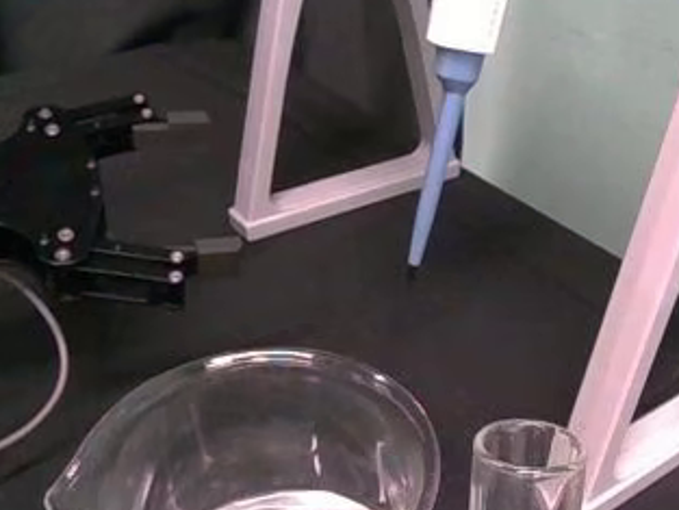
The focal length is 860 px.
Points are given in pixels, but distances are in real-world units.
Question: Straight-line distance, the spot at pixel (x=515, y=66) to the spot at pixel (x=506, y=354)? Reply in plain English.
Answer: The spot at pixel (x=515, y=66) and the spot at pixel (x=506, y=354) are 56.6 centimeters apart.

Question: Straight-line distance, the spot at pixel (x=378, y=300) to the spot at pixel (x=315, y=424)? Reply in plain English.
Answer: The spot at pixel (x=378, y=300) and the spot at pixel (x=315, y=424) are 23.0 centimeters apart.

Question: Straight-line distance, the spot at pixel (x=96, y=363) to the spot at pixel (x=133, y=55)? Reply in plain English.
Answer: The spot at pixel (x=96, y=363) and the spot at pixel (x=133, y=55) are 43.6 centimeters apart.

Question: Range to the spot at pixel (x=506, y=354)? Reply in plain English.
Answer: From the lens, the spot at pixel (x=506, y=354) is about 44.8 centimeters away.

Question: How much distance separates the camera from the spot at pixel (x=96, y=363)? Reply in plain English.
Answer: The spot at pixel (x=96, y=363) appears at a camera distance of 44.7 centimeters.

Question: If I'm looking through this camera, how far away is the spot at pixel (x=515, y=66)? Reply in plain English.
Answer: From the viewpoint of this photo, the spot at pixel (x=515, y=66) is 94.0 centimeters away.

